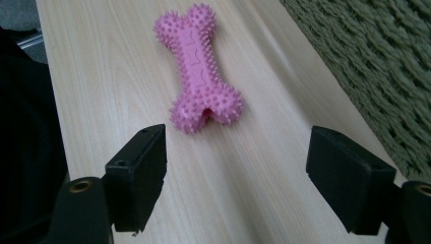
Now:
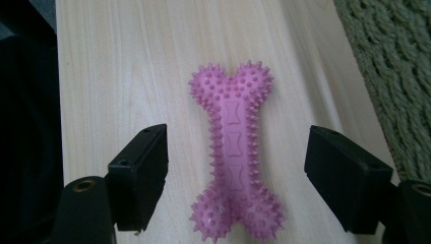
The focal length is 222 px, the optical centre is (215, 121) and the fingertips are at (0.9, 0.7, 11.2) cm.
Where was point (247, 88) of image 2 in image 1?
[196, 20]
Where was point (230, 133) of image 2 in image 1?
[189, 50]
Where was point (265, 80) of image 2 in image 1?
[209, 13]
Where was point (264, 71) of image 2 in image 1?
[206, 7]
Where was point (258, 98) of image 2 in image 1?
[206, 26]
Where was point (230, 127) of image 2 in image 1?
[188, 46]
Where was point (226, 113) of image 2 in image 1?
[183, 38]
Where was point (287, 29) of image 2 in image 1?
out of view
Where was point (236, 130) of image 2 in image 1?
[193, 47]
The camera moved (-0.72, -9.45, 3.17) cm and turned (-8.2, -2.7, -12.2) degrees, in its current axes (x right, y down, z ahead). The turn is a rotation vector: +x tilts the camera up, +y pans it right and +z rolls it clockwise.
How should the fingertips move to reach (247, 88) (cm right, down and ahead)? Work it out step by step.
In image 1: (196, 20)
Lens distortion: small
With the camera's turn undone = (196, 20) rotated by (8.2, 2.7, 12.2) degrees = (232, -22)
Shift in y = -22 - 88 = -110 px
Pixels from centre = -22 - 121 = -143 px
Depth = (focal length × move down - pixels from centre × move ahead) / shift = (222 × (-9.45) - (-143) × 3.17) / (-110) = (-2097.9 - (-453.31)) / (-110) = -1644.59 / (-110) = 15.0 cm
Right of the camera = (x - centre x) × depth / focal length = (247 - 215) × 15.0 / 222 = 2.2 cm
Down from the camera = (y - centre y) × depth / focal length = (88 - 121) × 15.0 / 222 = -2.2 cm
Offset = (right, down, depth) - fingertips = (2.2, -2.2, 15.0) - (0.9, 0.7, 11.2) = (1.3, -2.9, 3.8) cm
Between the fingers? no
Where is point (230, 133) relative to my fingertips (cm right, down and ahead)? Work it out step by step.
In image 1: (189, 50)
Lens distortion: small
With the camera's turn undone = (189, 50) rotated by (8.2, 2.7, 12.2) degrees = (218, 10)
Shift in y = 10 - 133 = -123 px
Pixels from centre = 10 - 121 = -111 px
Depth = (focal length × move down - pixels from centre × move ahead) / shift = (222 × (-9.45) - (-111) × 3.17) / (-123) = (-2097.9 - (-351.87)) / (-123) = -1746.03 / (-123) = 14.2 cm
Right of the camera = (x - centre x) × depth / focal length = (230 - 215) × 14.2 / 222 = 1.0 cm
Down from the camera = (y - centre y) × depth / focal length = (133 - 121) × 14.2 / 222 = 0.8 cm
Offset = (right, down, depth) - fingertips = (1.0, 0.8, 14.2) - (0.9, 0.7, 11.2) = (0.1, 0.1, 3.0) cm
Between the fingers? no
